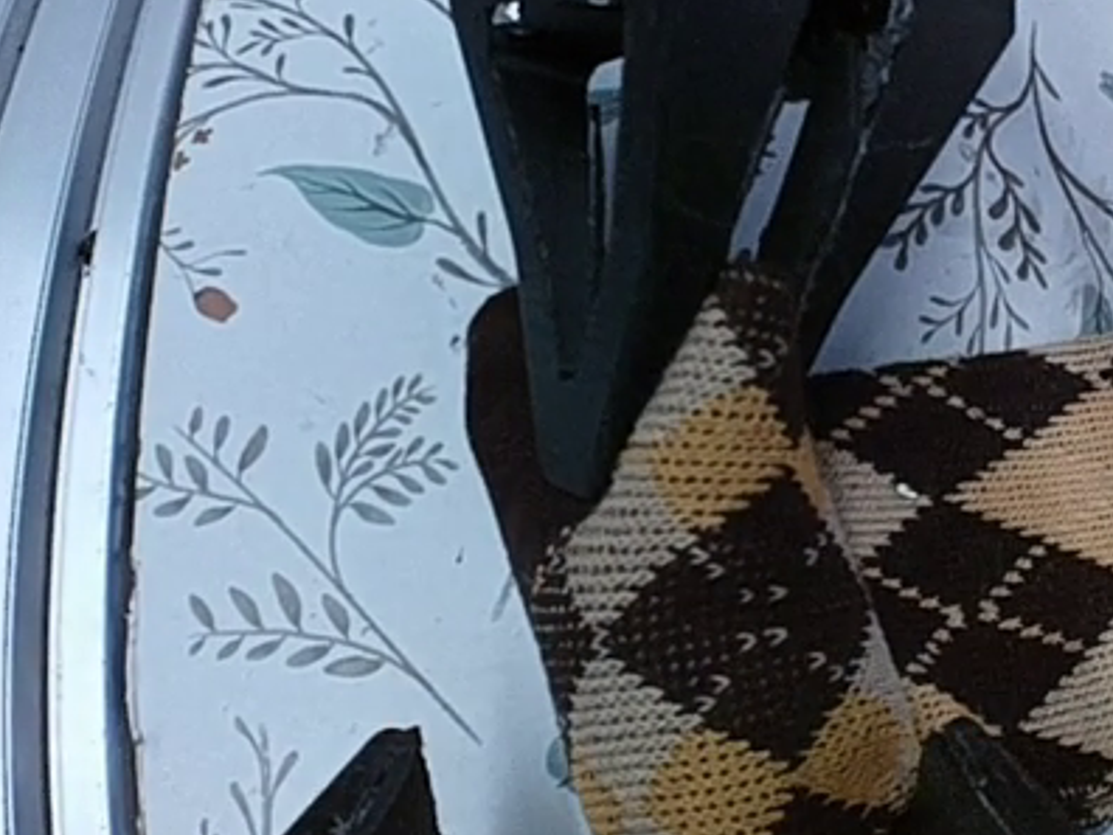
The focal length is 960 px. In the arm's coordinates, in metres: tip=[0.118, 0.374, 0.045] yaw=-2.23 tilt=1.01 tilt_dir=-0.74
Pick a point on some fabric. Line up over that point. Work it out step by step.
Fabric: pixel (1041, 546)
Going straight down, the gripper lands at: (674, 769)
Gap right in the image ≈ 0.058 m
Gap up in the image ≈ 0.031 m
Image right, in the arm's axes = (cos(yaw), sin(yaw)) = (cos(-2.23), sin(-2.23)) = (-0.612, -0.790)
Image up, in the arm's axes = (-sin(yaw), cos(yaw)) = (0.790, -0.612)
Move = gap right · image right + gap up · image up = 0.058 · (-0.612, -0.790) + 0.031 · (0.790, -0.612) = (-0.011, -0.065) m
Goal = tip + move = (0.118, 0.374) + (-0.011, -0.065) = (0.107, 0.309) m
Length of the move = √((-0.011)² + (-0.065)²) = 0.066 m
Lined up already (within 0.02 m)? 0.066 ≥ 0.02, so no
